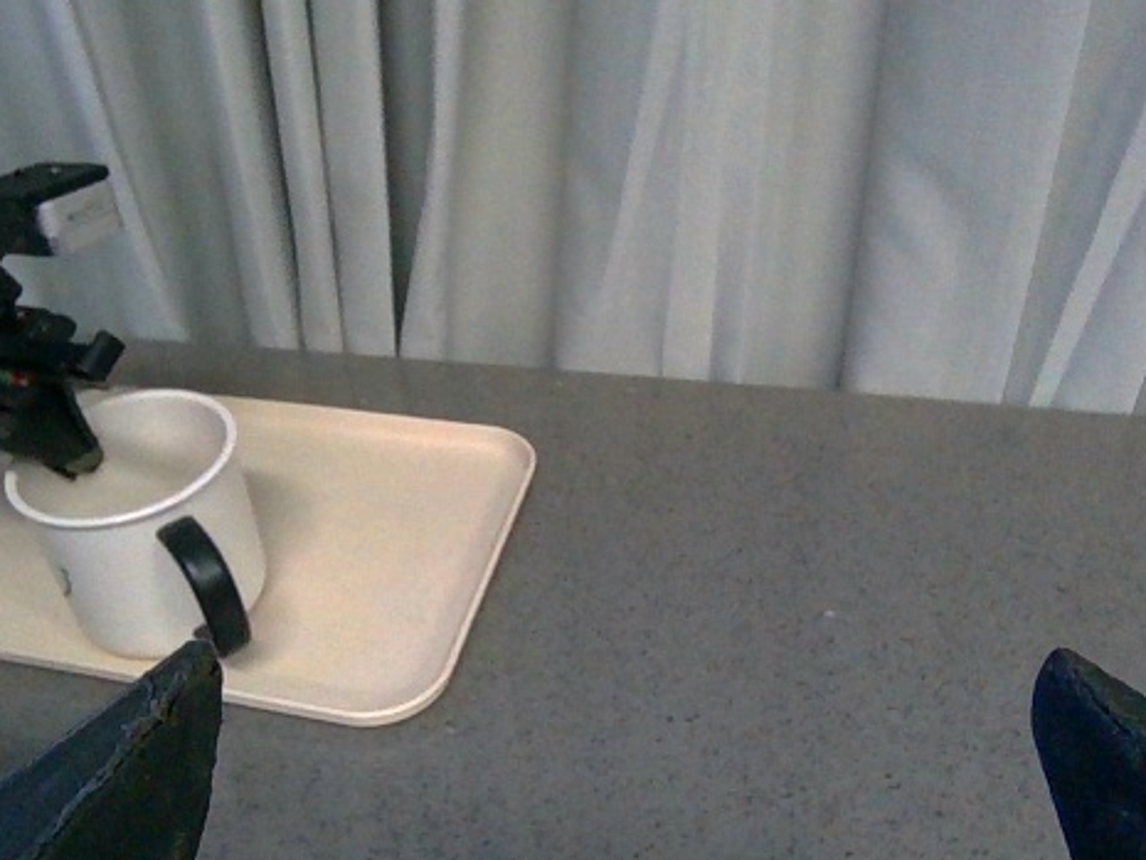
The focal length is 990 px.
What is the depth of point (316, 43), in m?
0.573
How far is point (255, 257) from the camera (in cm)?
66.0
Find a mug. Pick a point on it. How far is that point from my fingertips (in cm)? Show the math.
Where the fingertips would meet: at (624, 675), depth ≈ 10.0 cm
Mug: at (149, 535), depth ≈ 40.0 cm
Ahead = object depth - fingertip depth = 40.0 - 10.0 = 30.0 cm
Right of the fingertips ≈ -17.1 cm
Down from the fingertips ≈ 1.0 cm
Straight-line distance = √(ahead² + right² + down²) = √(30.0² + (-17.1)² + 1.0²) = 34.5 cm
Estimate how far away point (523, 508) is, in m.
0.541
